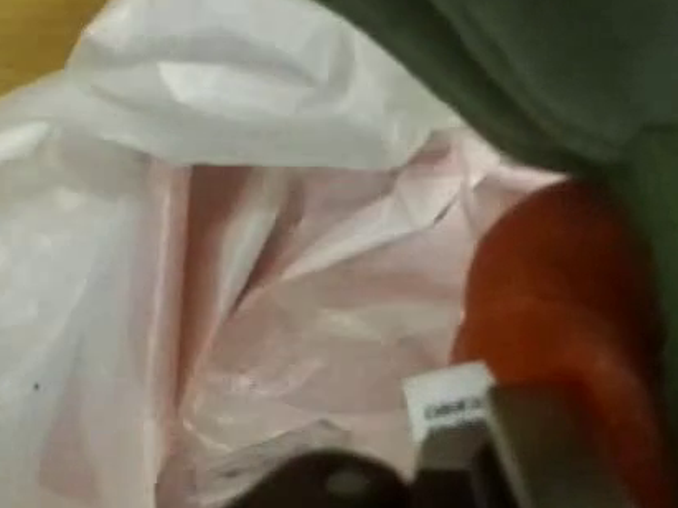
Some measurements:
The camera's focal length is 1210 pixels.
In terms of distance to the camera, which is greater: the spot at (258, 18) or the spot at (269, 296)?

spot at (269, 296)

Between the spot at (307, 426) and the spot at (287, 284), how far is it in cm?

4

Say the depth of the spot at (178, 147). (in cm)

29

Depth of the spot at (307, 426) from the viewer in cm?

32

